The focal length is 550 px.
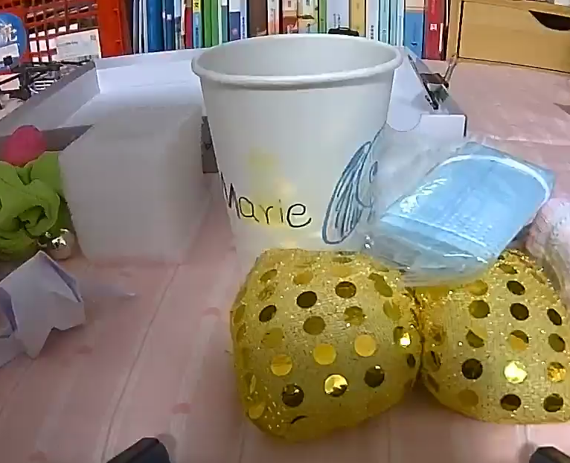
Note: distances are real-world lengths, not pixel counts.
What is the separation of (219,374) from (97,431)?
0.149ft

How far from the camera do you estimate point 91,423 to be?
0.535 feet

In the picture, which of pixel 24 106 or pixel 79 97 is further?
pixel 79 97

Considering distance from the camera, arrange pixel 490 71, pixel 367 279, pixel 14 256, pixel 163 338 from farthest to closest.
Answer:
pixel 490 71
pixel 14 256
pixel 163 338
pixel 367 279

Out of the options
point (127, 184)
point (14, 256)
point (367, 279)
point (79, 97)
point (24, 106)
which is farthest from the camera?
point (79, 97)

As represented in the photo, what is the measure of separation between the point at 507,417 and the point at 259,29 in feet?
1.957

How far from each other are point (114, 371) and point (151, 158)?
83 mm

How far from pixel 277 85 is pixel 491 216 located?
7.7cm

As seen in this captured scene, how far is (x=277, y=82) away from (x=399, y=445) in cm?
11.5

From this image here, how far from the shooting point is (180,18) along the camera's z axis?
2.036ft

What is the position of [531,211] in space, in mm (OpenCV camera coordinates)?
(81, -9, 171)

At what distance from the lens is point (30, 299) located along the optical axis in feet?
0.573

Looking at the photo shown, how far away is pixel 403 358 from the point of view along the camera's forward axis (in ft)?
0.482

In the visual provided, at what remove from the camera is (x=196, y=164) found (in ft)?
0.835

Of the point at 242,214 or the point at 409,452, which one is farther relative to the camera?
the point at 242,214

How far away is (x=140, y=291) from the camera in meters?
0.224

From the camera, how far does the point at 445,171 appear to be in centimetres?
18.7

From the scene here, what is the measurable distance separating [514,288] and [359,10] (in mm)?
565

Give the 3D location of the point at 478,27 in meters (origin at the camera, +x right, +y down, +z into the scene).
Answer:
(0.213, -0.242, 0.585)

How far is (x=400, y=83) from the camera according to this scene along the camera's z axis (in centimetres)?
45.7

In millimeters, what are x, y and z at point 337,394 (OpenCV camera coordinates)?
(13, 43, 141)

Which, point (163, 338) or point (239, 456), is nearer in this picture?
point (239, 456)

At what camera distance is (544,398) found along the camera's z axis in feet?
0.439
